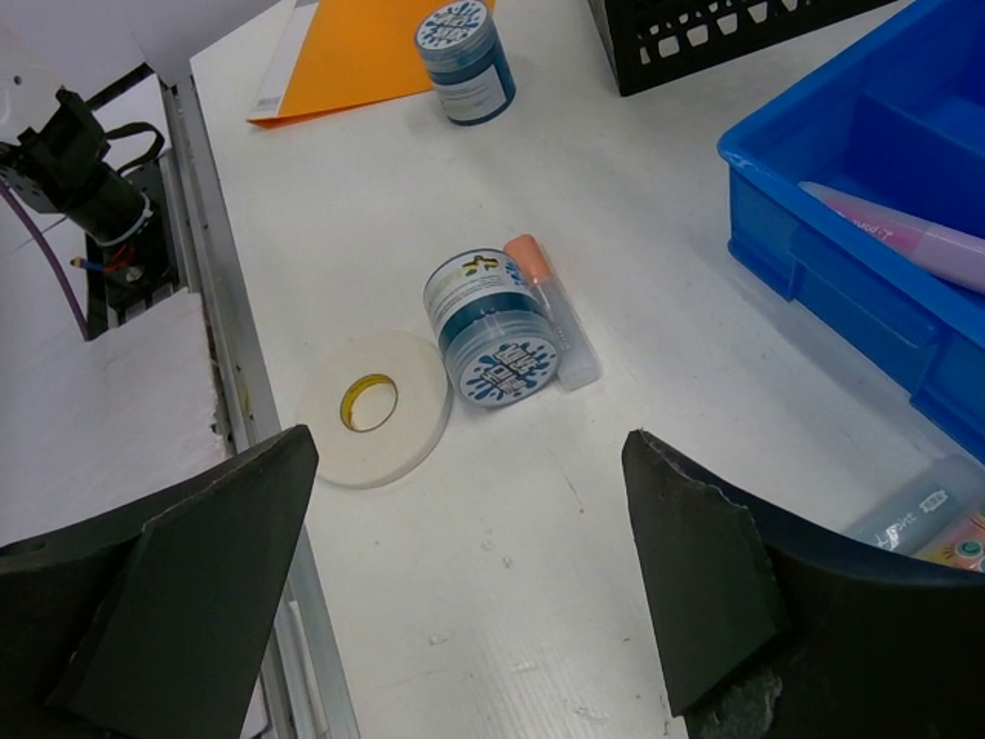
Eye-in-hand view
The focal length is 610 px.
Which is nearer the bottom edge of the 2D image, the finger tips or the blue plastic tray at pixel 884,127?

The finger tips

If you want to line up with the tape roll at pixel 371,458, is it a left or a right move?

Left

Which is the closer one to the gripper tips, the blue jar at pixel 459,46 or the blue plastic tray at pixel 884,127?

The blue plastic tray

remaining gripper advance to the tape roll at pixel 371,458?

0.115 metres

